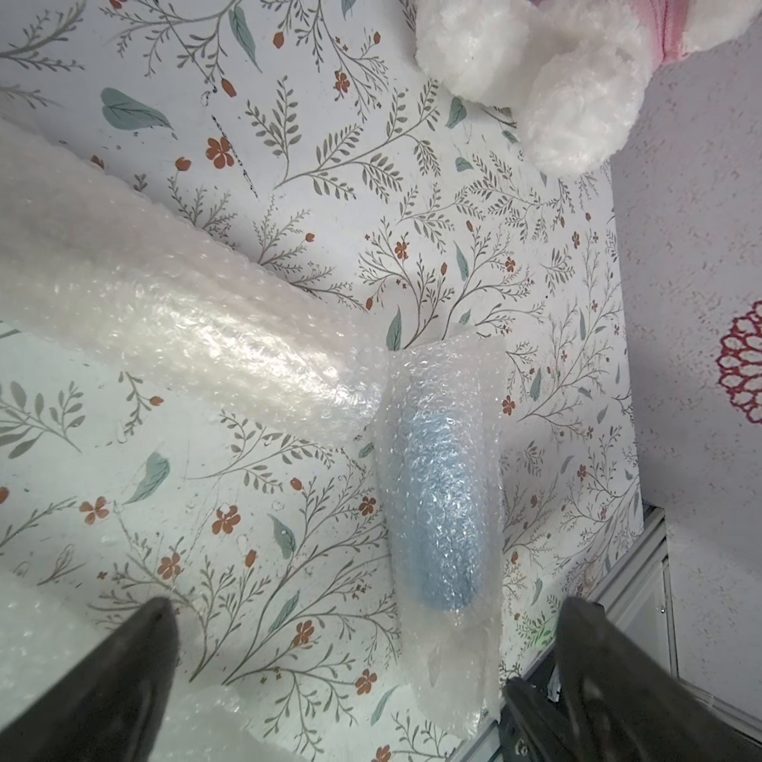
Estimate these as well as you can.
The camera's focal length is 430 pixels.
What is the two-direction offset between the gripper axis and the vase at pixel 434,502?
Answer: 4.4 cm right, 12.3 cm down
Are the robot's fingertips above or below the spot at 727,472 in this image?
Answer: below
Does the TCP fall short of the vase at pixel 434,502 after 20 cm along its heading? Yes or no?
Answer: no
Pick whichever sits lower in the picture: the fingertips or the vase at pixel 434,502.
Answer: the fingertips
